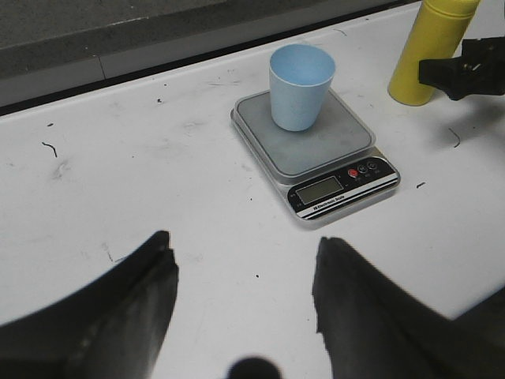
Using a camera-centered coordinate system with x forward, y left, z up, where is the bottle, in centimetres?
(47.3, -23.0, 18.4)
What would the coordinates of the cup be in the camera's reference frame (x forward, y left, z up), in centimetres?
(47.3, -6.0, 12.5)
